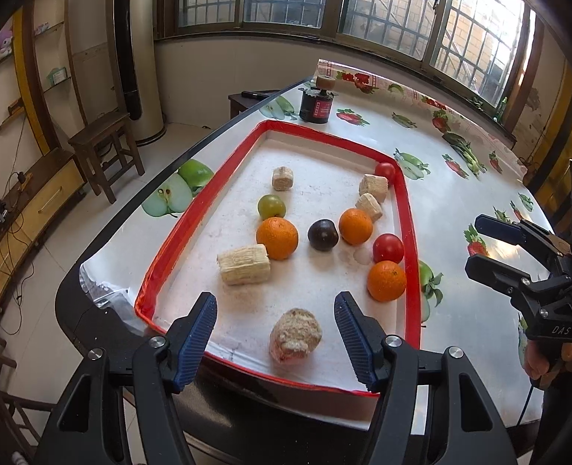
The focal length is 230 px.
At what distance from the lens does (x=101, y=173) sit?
97.6 cm

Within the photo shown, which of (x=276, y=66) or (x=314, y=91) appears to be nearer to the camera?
(x=314, y=91)

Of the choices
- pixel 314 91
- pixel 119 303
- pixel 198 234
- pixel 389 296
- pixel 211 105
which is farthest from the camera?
pixel 211 105

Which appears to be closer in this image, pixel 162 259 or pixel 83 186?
pixel 162 259

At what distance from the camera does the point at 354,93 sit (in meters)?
0.558

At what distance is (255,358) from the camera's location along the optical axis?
0.142 meters

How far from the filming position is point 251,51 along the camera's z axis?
116.7 centimetres

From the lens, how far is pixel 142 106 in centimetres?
134.0

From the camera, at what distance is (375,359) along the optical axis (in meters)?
0.067

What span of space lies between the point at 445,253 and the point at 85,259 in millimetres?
414

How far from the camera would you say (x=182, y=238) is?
0.562 ft

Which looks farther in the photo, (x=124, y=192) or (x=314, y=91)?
(x=124, y=192)

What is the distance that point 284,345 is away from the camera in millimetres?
128

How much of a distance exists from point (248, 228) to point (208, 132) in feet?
6.052

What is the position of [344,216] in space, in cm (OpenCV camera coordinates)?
(5.5, -1.5, 20.7)

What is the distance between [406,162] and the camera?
0.359 meters

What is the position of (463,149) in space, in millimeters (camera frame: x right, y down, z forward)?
(496, -231, 463)

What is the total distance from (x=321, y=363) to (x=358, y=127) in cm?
42.4

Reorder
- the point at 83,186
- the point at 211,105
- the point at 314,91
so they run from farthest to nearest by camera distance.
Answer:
1. the point at 211,105
2. the point at 83,186
3. the point at 314,91

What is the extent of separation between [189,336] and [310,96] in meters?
0.408

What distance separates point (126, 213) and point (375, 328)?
0.825 ft

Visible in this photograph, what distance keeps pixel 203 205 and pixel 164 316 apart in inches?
4.00

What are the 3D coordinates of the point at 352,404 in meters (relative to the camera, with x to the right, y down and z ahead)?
(0.051, 0.125, 0.127)
